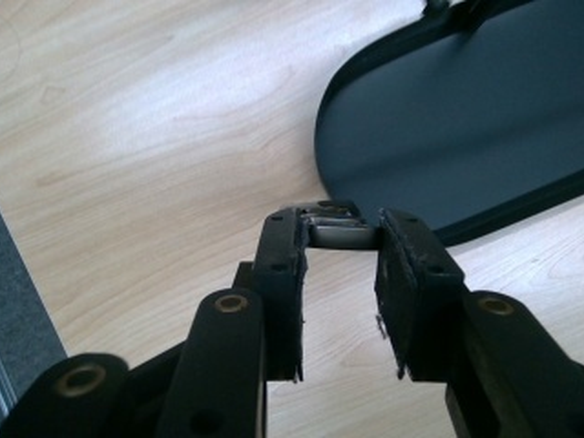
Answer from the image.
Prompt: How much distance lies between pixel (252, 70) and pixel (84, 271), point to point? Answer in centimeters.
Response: 19.9 cm.

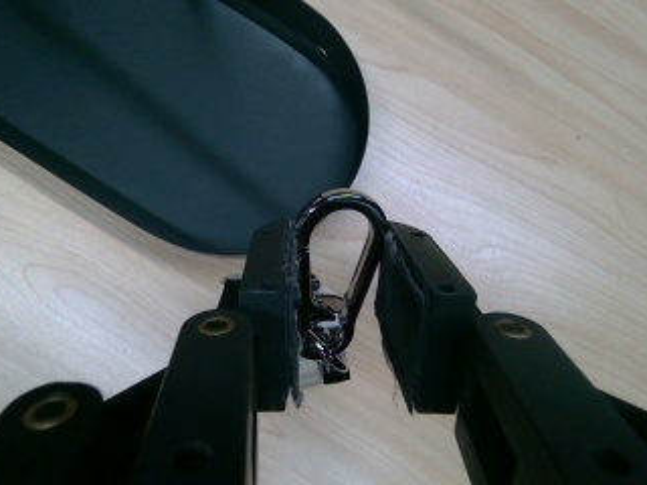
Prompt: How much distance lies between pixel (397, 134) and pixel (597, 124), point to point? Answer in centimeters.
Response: 13.5 cm.

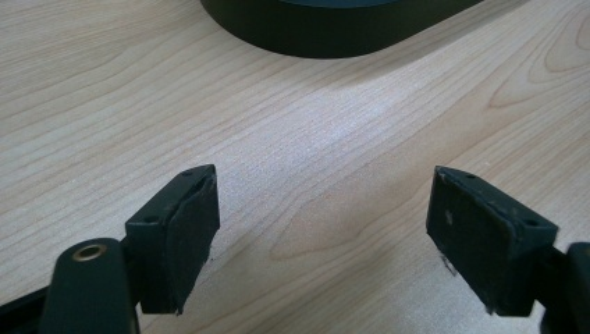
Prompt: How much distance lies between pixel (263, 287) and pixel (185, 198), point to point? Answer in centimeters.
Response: 5.0 cm.

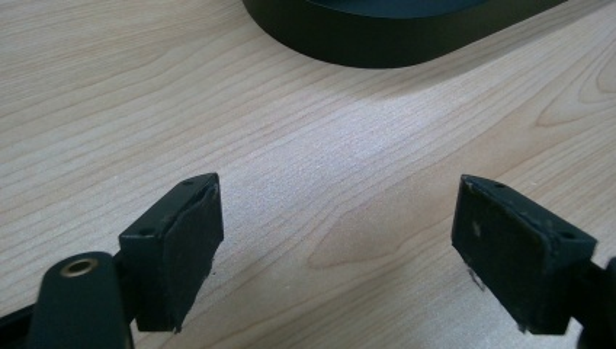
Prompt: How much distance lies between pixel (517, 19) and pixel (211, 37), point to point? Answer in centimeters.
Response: 17.2 cm.

